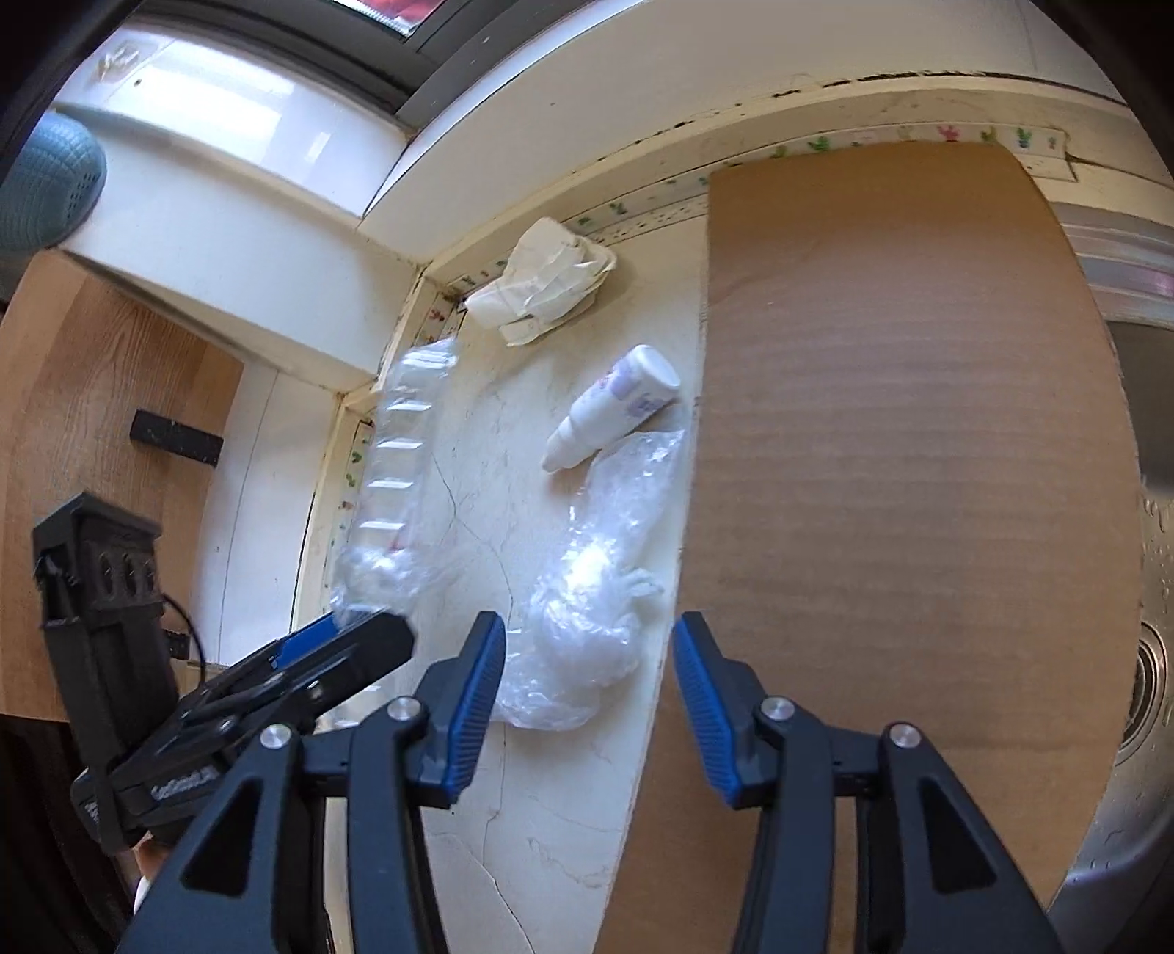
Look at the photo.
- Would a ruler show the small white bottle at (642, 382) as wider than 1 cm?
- yes
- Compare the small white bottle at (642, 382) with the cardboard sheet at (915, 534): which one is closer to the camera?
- the cardboard sheet
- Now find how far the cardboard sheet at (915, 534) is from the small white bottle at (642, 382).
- 109 mm
